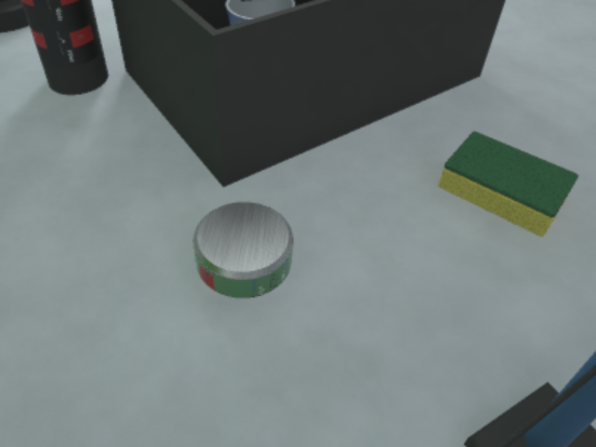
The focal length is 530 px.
What margin of depth does the surface at (337, 237) have over the surface at (485, 432), in inches? by 4.9 in
Distance from camera: which is greater, the can near (243, 249) or the sponge near (507, 182)? The more distant is the sponge.
What depth would a depth sensor at the camera report for the surface at (147, 52), in inches? It's 22.2 in away.
Find the depth of the surface at (3, 258). (in inches) It's about 18.2 in away.
Give the depth of the surface at (565, 284) relative to the camera. (in inches) Around 18.9 in.
Please tell me the depth of the surface at (565, 188) as seen from the camera. (in inches) 20.1 in, roughly.
